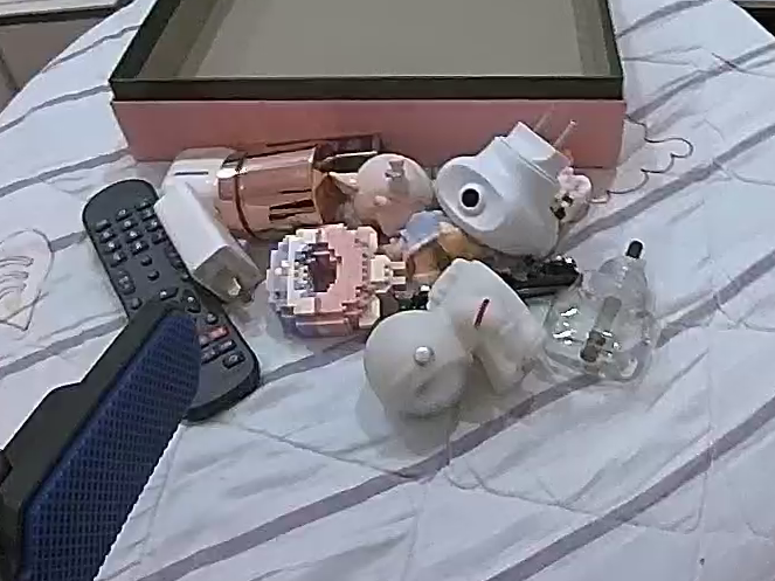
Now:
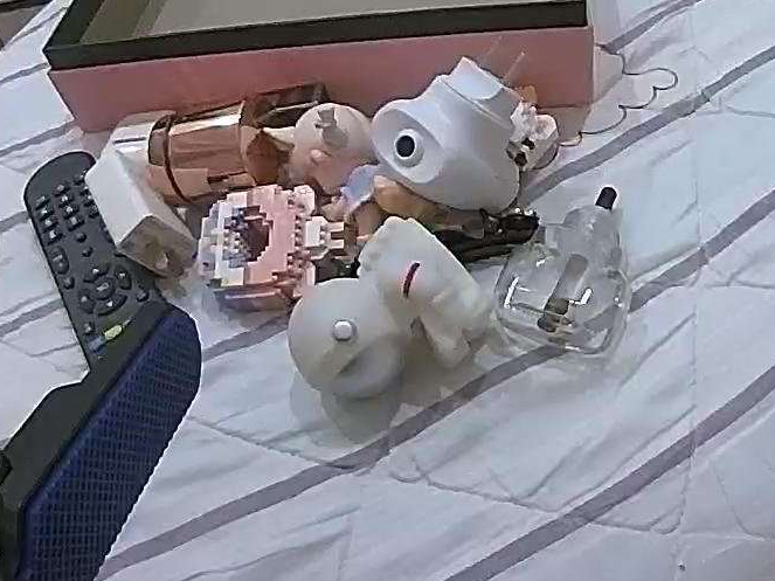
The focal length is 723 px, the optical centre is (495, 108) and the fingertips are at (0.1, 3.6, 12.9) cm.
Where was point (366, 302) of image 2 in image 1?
[440, 331]
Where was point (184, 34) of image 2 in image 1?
[244, 79]
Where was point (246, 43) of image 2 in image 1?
[306, 93]
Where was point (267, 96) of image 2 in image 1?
[327, 142]
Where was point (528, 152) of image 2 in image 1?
[567, 207]
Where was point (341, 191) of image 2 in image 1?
[401, 233]
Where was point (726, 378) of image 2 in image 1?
[737, 403]
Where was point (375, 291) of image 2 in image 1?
[448, 322]
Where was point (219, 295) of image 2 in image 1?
[287, 321]
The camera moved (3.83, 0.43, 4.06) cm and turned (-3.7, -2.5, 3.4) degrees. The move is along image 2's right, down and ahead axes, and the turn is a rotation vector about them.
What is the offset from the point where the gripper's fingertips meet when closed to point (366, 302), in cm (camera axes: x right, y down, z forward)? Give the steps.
Same point in image 1: (440, 331)
Lens distortion: small
With the camera's turn undone = (440, 331) rotated by (3.7, 2.5, -3.4) degrees = (484, 282)
Disparity in x = 484 − 366 = 118 px
Pixels from centre = 484 − 495 = -11 px
Depth = (focal length × move right − pixels from centre × move ahead) / disparity = (723 × 3.83 − (-11) × 4.06) / 118 = (2769.09 − (-44.66)) / 118 = 2813.75 / 118 = 23.8 cm
Right of the camera ≈ -4.4 cm
Down from the camera ≈ 6.6 cm
From the fingertips = (right, down, depth) − fingertips = (-4.4, 6.6, 23.8) − (0.1, 3.6, 12.9) = (-4.5, 3.0, 10.9) cm
Is that point where the fingertips would close? no
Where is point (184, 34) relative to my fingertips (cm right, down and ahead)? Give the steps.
Same point in image 1: (244, 79)
Lens distortion: too large to triangulate
Depth ≈ 32.2 cm
Right of the camera ≈ -14.9 cm
Down from the camera ≈ -3.6 cm
From the fingertips = (right, down, depth) − fingertips = (-14.9, -3.6, 32.2) − (0.1, 3.6, 12.9) = (-15.0, -7.2, 19.3) cm
Is that point where the fingertips would close? no
